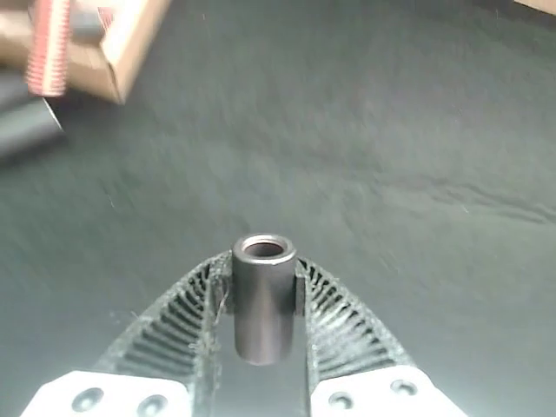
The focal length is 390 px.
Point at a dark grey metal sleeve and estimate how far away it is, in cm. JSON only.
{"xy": [259, 343], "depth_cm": 12.6}
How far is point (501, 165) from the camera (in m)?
0.303
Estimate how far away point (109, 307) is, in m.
0.212
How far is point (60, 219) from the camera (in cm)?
21.9
